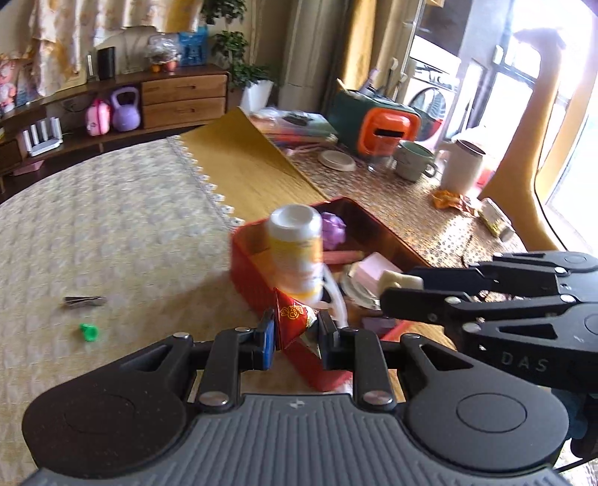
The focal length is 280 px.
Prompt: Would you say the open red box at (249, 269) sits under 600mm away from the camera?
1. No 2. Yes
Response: 2. Yes

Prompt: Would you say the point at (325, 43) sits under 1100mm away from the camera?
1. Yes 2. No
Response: 2. No

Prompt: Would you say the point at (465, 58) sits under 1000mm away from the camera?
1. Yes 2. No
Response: 2. No

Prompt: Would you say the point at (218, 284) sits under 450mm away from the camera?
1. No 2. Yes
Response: 2. Yes

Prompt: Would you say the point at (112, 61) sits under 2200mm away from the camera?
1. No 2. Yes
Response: 2. Yes

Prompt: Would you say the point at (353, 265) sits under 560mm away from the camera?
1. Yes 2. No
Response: 1. Yes

